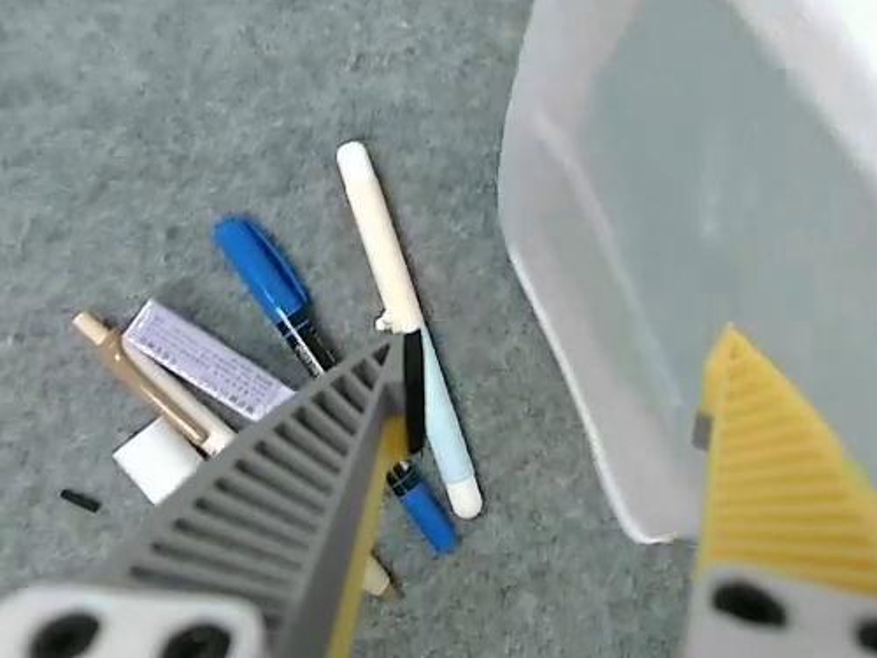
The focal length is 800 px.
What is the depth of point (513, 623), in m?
0.290
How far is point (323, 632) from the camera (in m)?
0.082
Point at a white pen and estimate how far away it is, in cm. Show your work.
Pixel: (400, 316)
Edges: (342, 146), (465, 518)
Size in pixels = √((465 − 342)² + (518 − 146)²) = 392 px
Real size ≈ 14.0 cm
Distance from the camera = focal length × real size ÷ size in pixels = 800 × 14.0 ÷ 392 = 28.6 cm
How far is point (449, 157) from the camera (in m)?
0.303
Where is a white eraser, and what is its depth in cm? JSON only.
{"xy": [158, 460], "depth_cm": 25.6}
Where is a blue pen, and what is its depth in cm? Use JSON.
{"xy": [256, 258], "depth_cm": 27.4}
